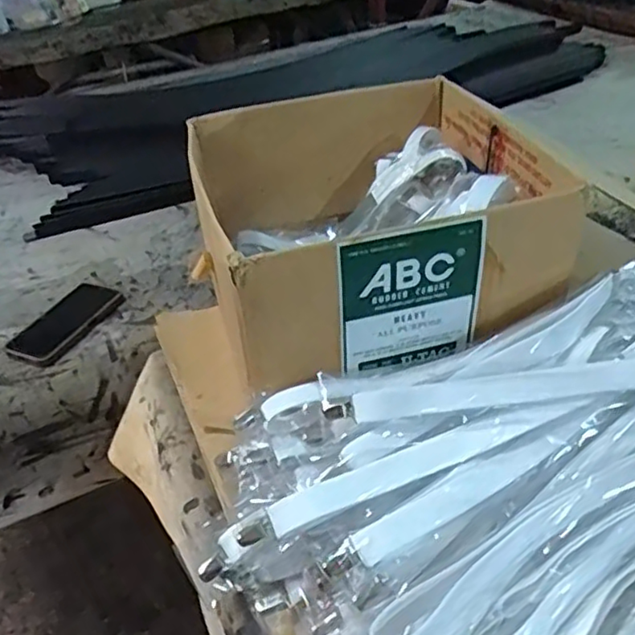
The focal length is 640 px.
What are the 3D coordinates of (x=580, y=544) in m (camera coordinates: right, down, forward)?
(0.211, 0.182, 0.510)

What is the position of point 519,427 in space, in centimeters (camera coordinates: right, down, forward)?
(17.2, 9.4, 54.2)

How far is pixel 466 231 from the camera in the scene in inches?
22.34

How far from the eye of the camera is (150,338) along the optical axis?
33.25 inches

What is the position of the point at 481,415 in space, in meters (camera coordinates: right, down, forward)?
(0.141, 0.084, 0.548)

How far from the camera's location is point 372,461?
0.53m

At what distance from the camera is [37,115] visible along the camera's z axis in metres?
1.56

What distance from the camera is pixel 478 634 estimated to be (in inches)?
18.23

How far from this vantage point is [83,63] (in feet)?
8.37

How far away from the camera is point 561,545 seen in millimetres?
507

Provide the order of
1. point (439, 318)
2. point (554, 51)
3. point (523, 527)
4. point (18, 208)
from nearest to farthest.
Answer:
point (523, 527) < point (439, 318) < point (18, 208) < point (554, 51)

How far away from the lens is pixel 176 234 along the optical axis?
107.6 cm

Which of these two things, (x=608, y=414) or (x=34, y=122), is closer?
(x=608, y=414)

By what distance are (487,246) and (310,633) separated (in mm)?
365

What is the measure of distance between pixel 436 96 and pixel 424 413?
48.7 centimetres

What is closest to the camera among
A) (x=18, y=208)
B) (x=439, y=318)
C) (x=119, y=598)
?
(x=439, y=318)

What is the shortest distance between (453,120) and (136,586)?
115.3cm

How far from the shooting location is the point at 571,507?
1.666 ft

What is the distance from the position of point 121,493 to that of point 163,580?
0.26 meters

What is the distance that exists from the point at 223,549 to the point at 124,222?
75.0cm

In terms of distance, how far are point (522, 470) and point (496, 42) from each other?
58.47 inches

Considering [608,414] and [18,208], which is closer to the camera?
[608,414]

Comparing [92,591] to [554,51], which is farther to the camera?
[554,51]
